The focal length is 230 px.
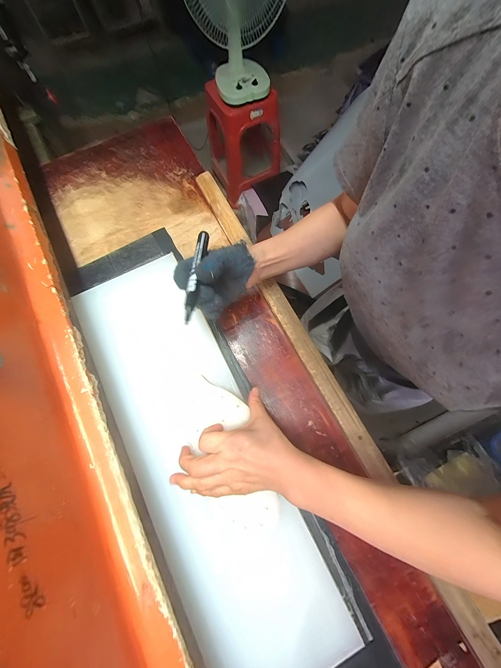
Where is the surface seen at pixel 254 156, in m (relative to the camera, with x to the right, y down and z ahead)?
(0.022, -1.022, 1.307)

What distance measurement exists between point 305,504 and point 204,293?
0.259m

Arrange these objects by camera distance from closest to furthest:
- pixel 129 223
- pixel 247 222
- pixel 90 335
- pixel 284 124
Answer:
1. pixel 90 335
2. pixel 129 223
3. pixel 247 222
4. pixel 284 124

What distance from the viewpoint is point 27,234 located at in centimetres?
33.5

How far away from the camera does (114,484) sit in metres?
0.247

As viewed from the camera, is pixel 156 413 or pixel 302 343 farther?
pixel 156 413

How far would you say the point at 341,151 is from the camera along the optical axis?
0.943ft

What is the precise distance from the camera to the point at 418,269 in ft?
0.651

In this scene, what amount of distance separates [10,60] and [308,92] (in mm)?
1648

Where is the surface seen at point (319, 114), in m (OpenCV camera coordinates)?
(0.468, -1.496, 1.548)

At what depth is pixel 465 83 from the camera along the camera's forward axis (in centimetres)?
14.8

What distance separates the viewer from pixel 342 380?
75.3 centimetres

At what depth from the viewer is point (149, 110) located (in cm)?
168.2

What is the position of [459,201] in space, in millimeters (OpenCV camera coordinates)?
(145, -92, 158)

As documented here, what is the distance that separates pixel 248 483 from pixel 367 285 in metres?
0.264

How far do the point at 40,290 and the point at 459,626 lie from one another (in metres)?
0.718

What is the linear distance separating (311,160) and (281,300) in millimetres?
1018

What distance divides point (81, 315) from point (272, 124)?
51.98 inches

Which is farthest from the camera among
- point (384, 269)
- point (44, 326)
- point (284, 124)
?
point (284, 124)

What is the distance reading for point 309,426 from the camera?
1.231 ft

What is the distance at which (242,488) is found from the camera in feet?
0.862

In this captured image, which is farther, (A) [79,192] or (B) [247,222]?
(B) [247,222]
